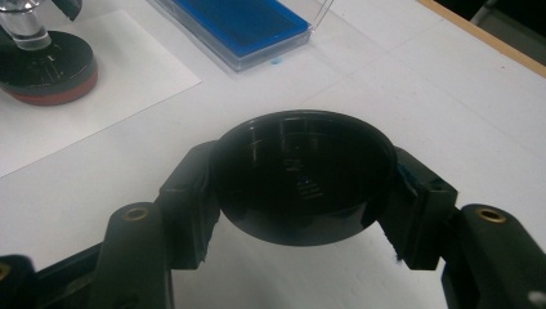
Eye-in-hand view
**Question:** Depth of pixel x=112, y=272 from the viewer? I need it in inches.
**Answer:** Approximately 2 in

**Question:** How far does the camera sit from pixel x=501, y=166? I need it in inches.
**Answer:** Approximately 9 in

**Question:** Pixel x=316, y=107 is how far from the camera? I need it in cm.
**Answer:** Approximately 21 cm

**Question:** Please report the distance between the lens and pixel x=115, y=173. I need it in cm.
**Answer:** Approximately 15 cm

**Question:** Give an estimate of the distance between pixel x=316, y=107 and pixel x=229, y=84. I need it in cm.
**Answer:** Approximately 7 cm

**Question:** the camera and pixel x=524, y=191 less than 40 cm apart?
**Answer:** Yes

